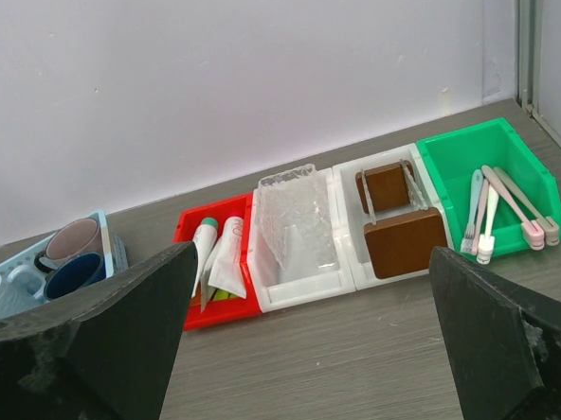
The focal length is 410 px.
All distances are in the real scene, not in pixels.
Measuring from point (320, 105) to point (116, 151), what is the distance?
1.315 ft

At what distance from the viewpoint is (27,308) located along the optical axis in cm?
69.3

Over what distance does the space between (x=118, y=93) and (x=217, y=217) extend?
11.82 inches

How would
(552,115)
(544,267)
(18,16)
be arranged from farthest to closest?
(18,16) → (552,115) → (544,267)

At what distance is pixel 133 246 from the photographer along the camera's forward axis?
2.526ft

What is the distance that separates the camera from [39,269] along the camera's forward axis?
70.9 cm

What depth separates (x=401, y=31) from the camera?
637mm

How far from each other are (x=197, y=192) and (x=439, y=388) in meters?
0.580

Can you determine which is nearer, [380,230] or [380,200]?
[380,230]

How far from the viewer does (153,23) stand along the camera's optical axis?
0.653 m

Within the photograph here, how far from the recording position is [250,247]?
522mm

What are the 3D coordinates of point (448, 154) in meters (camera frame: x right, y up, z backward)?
(0.234, 0.077, -0.550)

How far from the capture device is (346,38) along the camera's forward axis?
648 millimetres

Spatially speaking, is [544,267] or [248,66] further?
[248,66]

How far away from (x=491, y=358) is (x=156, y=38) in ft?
2.288

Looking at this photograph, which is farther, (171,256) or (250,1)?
(250,1)

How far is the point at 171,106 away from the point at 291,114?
21.3 cm

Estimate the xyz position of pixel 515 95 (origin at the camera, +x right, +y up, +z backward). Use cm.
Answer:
(41.8, 20.5, -68.8)

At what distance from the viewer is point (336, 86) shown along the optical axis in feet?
2.299

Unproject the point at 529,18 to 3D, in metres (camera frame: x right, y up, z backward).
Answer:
(0.381, 0.295, -0.590)

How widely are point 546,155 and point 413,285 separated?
0.280m

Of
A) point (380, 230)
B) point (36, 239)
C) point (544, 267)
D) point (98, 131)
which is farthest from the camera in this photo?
point (36, 239)

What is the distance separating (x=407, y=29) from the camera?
0.634 metres
